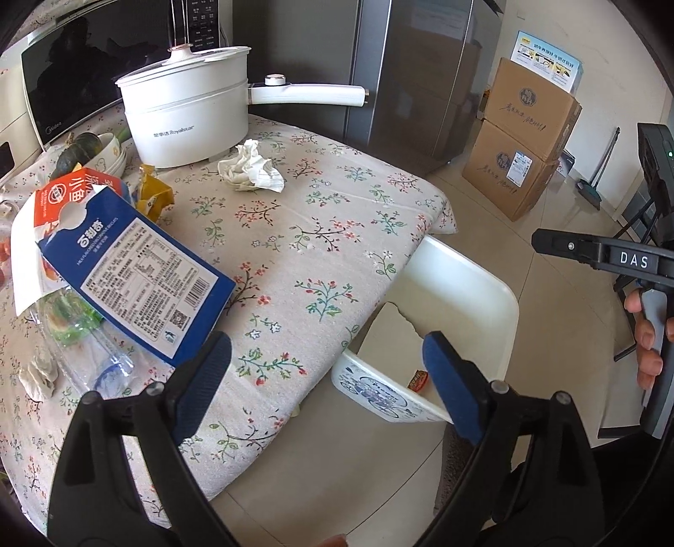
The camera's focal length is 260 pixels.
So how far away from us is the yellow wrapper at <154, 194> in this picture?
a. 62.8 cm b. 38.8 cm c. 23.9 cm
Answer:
c
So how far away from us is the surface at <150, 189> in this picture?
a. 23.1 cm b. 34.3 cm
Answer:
a
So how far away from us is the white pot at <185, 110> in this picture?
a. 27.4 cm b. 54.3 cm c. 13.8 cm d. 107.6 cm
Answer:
a
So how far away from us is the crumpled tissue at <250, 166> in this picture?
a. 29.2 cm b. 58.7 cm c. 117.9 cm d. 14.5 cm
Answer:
a
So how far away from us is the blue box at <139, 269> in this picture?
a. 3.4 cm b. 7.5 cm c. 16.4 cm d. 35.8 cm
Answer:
c
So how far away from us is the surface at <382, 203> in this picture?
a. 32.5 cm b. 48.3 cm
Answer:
a
